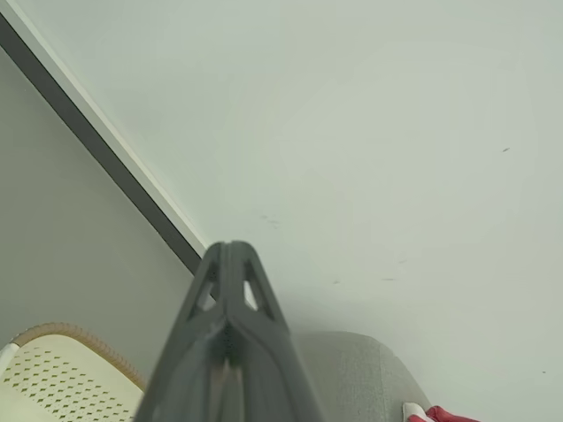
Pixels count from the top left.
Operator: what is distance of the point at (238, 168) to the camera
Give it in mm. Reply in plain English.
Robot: The camera is 720 millimetres from the point at (238, 168).
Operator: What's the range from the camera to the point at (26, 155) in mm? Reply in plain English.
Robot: 600 millimetres, roughly.
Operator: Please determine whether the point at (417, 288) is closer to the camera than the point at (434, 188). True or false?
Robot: False
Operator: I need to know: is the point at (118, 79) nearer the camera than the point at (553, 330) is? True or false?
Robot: True
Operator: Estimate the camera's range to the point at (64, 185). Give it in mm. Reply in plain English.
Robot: Close to 647 millimetres.
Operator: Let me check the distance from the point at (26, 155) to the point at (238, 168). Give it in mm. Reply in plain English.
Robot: That's roughly 329 millimetres.
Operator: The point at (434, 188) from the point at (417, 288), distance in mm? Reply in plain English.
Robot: Somewhere around 222 millimetres.
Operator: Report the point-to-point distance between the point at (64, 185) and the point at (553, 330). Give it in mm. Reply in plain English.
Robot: Around 940 millimetres.
